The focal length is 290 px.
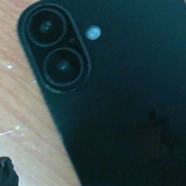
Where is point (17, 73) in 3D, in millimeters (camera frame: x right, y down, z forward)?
(-32, -9, 134)

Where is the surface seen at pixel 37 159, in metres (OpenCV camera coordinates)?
(-0.023, 0.028, 0.132)

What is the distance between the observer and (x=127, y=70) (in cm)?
12.2

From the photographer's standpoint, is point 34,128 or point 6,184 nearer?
point 6,184

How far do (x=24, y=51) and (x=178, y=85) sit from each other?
0.217 feet

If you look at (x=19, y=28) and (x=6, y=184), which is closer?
(x=6, y=184)

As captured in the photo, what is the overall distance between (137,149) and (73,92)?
0.04 m

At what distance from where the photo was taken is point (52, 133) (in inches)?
5.17

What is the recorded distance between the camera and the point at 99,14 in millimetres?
124

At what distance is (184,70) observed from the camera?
0.389 feet

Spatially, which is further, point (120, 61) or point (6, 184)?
point (120, 61)

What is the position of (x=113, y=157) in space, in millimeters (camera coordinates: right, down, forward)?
(9, 26, 122)

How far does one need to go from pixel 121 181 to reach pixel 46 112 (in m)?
0.04

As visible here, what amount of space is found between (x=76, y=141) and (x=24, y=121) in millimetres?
26

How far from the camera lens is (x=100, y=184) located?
0.12m

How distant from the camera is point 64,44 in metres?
0.12

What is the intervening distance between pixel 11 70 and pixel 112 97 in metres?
0.05

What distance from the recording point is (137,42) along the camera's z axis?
12.1cm

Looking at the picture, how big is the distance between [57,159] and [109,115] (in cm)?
3.0

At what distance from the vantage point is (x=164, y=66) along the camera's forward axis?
12.0 centimetres

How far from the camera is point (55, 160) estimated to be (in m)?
0.13
